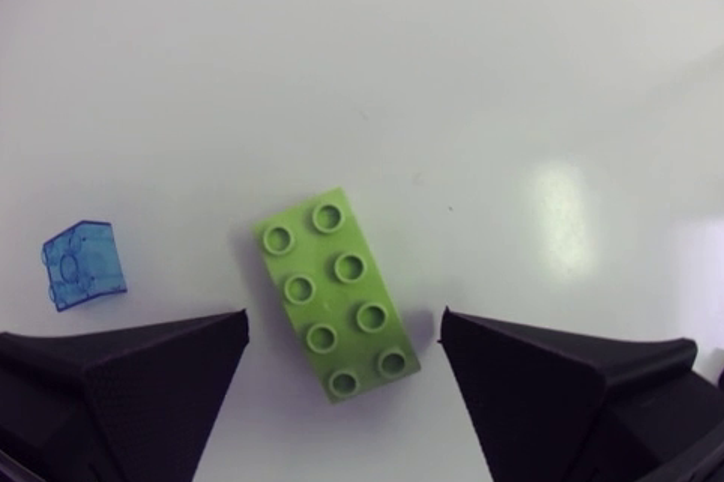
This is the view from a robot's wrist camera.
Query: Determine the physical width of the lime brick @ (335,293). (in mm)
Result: Around 30mm across.
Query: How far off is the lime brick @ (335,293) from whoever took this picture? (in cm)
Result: Roughly 10cm.
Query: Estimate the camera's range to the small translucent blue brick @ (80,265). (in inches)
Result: Around 4in.
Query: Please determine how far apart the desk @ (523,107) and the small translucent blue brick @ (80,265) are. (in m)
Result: About 0.19m apart.
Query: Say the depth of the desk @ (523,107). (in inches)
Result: Looks like 5in.
